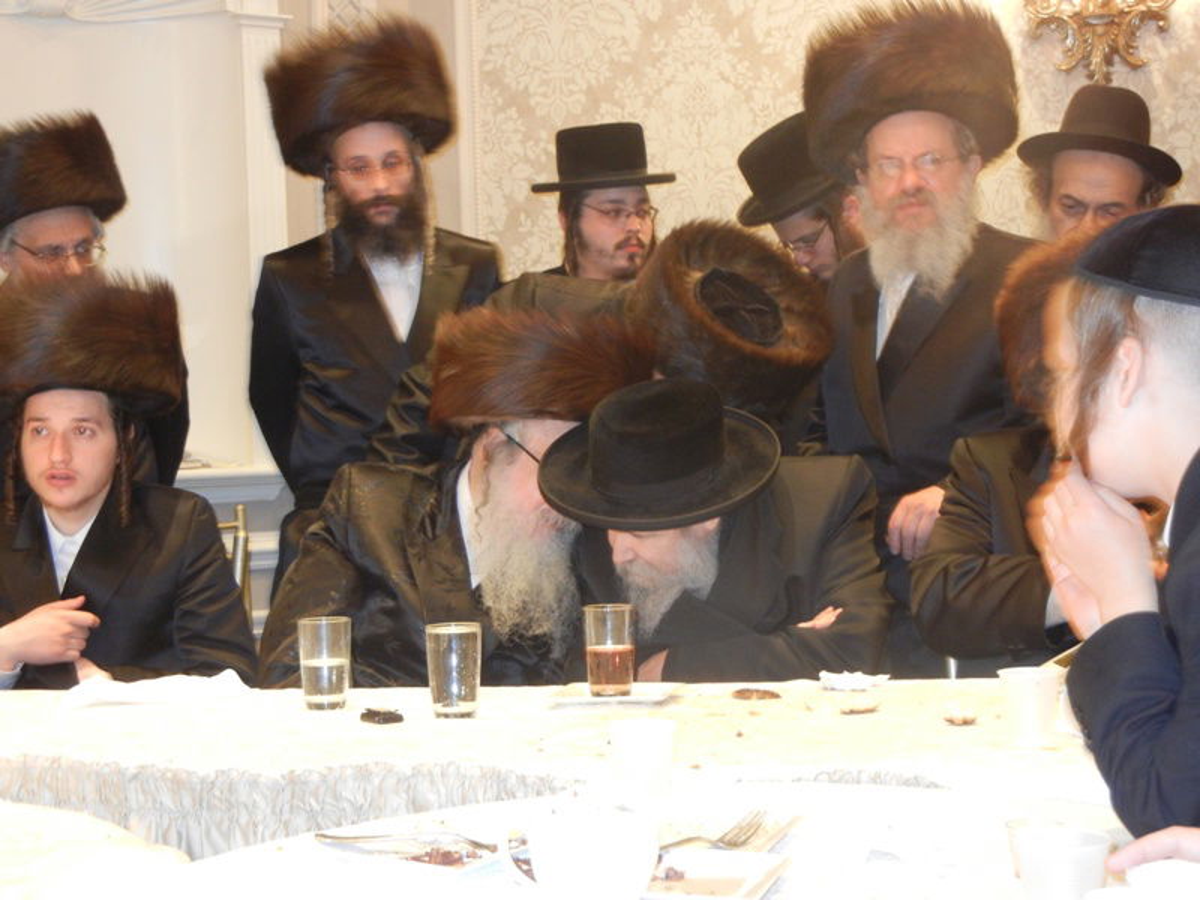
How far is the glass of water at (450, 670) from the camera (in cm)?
312.7
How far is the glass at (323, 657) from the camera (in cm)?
321.7
